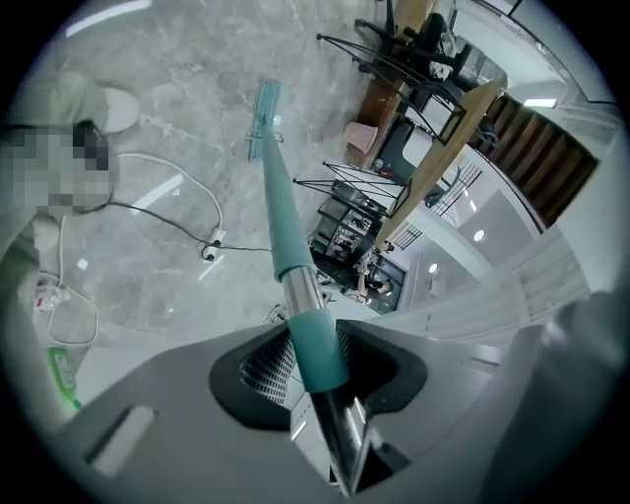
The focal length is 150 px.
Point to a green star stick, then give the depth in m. Not in view.
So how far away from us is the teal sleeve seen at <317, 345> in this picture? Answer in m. 0.082 m.
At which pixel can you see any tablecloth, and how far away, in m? No tablecloth visible.
